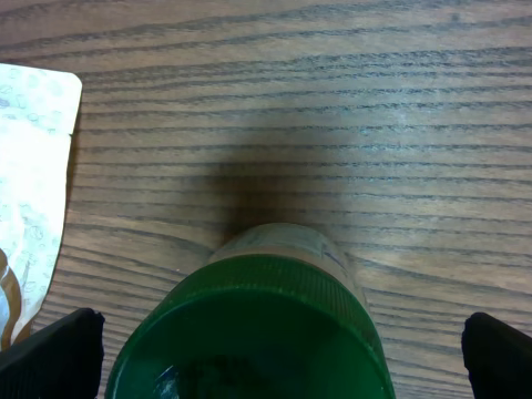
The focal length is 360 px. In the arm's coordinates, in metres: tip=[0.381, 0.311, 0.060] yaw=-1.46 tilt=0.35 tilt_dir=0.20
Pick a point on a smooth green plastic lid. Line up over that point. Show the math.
Smooth green plastic lid: pixel (258, 331)
Where the gripper would land: (290, 329)
Offset right in the picture ≈ -0.006 m
Offset up in the picture ≈ 0.008 m
Picture right, in the arm's axes = (cos(yaw), sin(yaw)) = (cos(-1.46), sin(-1.46)) = (0.111, -0.994)
Picture up, in the arm's axes = (-sin(yaw), cos(yaw)) = (0.994, 0.111)
Move = offset right × picture right + offset up × picture up = -0.006 × (0.111, -0.994) + 0.008 × (0.994, 0.111) = (0.007, 0.007) m
Target = tip + move = (0.381, 0.311) + (0.007, 0.007) = (0.388, 0.318) m
Distance to move = √(0.007² + 0.007²) = 0.010 m
Lined up already (within 0.02 m)? 0.010 < 0.02, so yes
